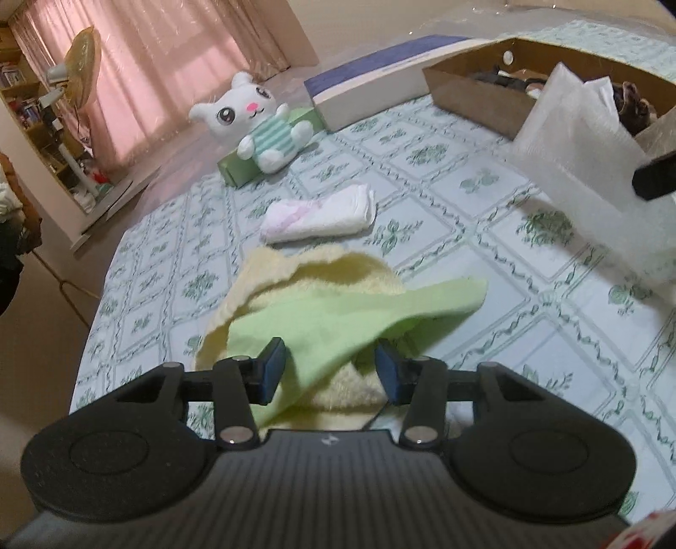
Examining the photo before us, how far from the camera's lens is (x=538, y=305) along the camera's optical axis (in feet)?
0.552

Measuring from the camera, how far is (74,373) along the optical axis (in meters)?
0.981

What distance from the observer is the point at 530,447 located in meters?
0.048

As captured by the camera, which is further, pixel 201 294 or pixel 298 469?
pixel 201 294

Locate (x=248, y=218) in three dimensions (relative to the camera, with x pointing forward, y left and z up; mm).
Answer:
(400, 106, 64)

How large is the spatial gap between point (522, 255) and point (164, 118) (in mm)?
2098

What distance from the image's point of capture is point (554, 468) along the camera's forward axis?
40 mm

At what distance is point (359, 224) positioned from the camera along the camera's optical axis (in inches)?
10.88

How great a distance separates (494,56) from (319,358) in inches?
21.16

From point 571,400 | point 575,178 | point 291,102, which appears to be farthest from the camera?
point 291,102

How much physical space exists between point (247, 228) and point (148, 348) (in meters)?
0.189

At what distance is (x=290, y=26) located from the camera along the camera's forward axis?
113.7 cm

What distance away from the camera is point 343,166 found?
15.63 inches

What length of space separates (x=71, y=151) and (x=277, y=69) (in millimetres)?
1406

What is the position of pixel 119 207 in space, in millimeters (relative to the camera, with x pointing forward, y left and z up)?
(1186, 956, 276)

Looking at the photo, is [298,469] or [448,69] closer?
[298,469]

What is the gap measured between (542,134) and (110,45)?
2269mm

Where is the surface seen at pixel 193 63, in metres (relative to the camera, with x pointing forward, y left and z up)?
(1.517, 0.843, 1.263)

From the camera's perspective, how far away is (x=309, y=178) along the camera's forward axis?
0.410 metres

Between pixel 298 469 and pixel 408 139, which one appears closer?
pixel 298 469

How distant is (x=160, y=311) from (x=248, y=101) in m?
0.323

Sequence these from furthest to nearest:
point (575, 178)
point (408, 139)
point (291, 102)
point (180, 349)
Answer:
point (291, 102), point (408, 139), point (180, 349), point (575, 178)

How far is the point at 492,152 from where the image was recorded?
290 millimetres
